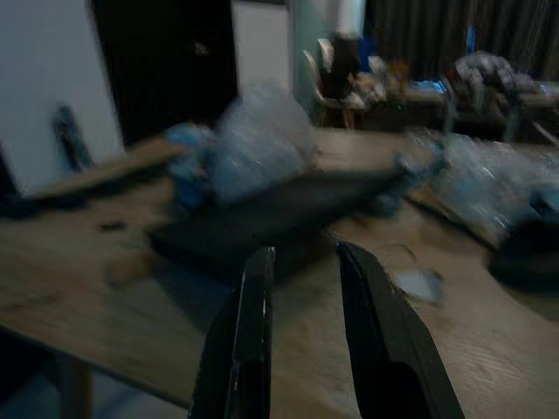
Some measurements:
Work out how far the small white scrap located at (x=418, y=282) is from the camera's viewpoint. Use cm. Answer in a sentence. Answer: In camera coordinates, the small white scrap located at (x=418, y=282) has a depth of 31.3 cm.
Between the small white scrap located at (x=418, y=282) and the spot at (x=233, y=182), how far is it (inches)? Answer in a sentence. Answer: The estimated distance from the small white scrap located at (x=418, y=282) to the spot at (x=233, y=182) is 7.8 in.
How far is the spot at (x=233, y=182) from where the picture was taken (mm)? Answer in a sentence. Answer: Seen from the camera, the spot at (x=233, y=182) lies at a depth of 364 mm.
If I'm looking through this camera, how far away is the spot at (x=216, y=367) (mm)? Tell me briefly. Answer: The depth of the spot at (x=216, y=367) is 67 mm.
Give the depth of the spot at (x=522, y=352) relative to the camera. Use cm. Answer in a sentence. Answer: The camera sees the spot at (x=522, y=352) at a depth of 24.4 cm.
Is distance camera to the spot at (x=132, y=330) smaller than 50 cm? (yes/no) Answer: Yes
